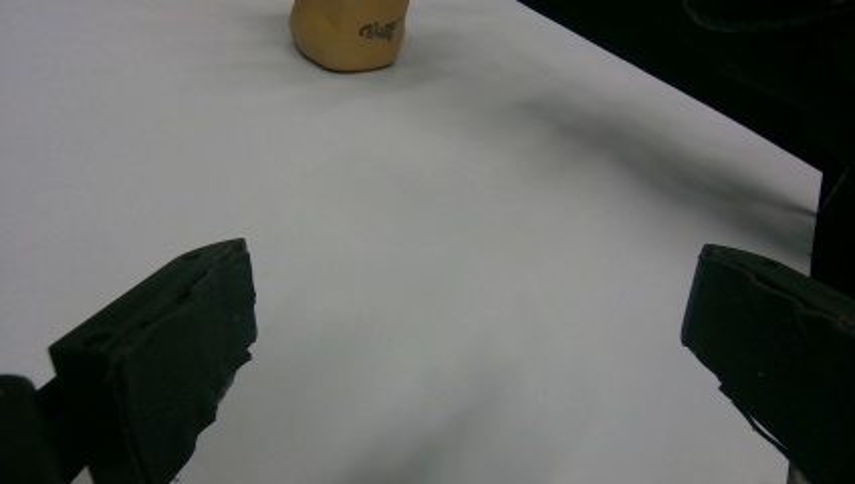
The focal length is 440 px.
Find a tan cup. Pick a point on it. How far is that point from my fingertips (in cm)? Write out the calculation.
Where the fingertips would meet: at (464, 271), depth ≈ 11.4 cm
Tan cup: at (347, 35), depth ≈ 29.9 cm
Ahead = object depth − fingertip depth = 29.9 − 11.4 = 18.5 cm
Right of the fingertips ≈ -6.4 cm
Down from the fingertips ≈ -14.9 cm
Distance = √(ahead² + right² + down²) = √(18.5² + (-6.4)² + (-14.9)²) = 24.6 cm
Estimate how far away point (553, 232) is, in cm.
25.8
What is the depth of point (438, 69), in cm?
36.9
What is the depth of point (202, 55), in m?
0.29
